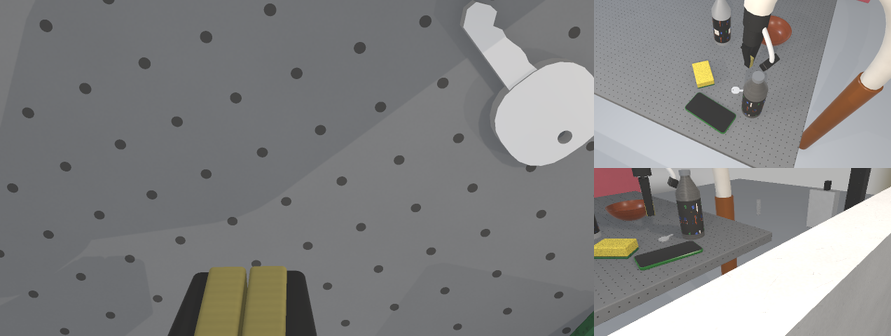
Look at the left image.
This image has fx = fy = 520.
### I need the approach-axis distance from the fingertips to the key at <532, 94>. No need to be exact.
5 centimeters

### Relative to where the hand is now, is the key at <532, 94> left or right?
Right

